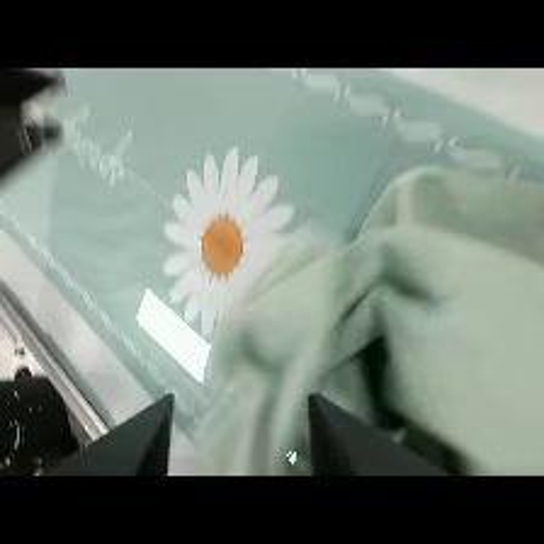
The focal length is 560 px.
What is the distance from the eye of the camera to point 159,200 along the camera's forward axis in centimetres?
42.9

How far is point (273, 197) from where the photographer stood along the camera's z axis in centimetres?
35.4

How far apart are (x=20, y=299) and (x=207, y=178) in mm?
298

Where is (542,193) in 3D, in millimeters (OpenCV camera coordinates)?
(136, -49, 249)

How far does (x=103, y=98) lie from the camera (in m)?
0.470

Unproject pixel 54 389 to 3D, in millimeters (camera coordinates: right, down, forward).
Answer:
(-177, 86, 544)

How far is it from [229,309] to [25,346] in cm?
28.4

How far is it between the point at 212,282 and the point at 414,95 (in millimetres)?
179

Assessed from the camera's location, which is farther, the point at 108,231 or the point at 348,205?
the point at 108,231

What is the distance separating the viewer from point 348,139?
0.314 m

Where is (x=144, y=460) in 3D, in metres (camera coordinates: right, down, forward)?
(-0.025, 0.043, 0.150)

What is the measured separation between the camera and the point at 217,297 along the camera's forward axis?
392mm

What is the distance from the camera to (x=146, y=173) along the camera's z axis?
0.436 metres

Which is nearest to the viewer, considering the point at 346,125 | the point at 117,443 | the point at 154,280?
the point at 117,443

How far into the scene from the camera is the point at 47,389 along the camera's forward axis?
54.0 cm

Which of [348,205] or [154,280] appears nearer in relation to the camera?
[348,205]

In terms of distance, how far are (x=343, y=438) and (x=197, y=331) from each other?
10.25 inches

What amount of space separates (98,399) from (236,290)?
7.79 inches

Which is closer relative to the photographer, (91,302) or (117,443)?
(117,443)

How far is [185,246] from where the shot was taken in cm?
41.2

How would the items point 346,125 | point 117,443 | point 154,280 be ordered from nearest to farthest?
point 117,443 → point 346,125 → point 154,280

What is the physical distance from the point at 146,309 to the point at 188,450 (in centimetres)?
11.5

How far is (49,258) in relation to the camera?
0.543m
